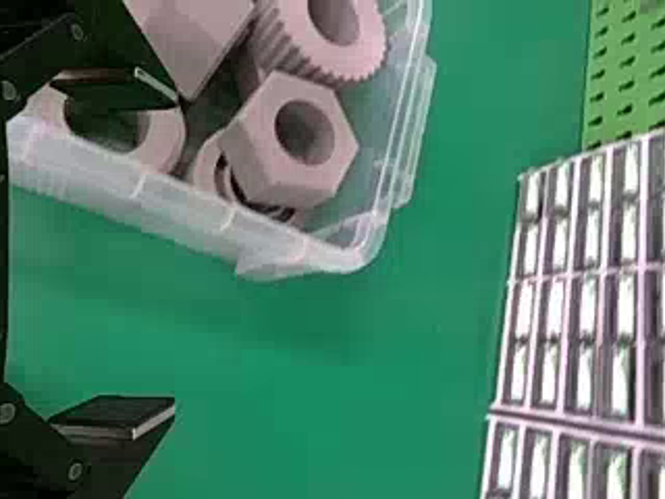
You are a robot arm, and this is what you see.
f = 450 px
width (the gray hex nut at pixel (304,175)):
85 mm.
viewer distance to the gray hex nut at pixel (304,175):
322 mm.
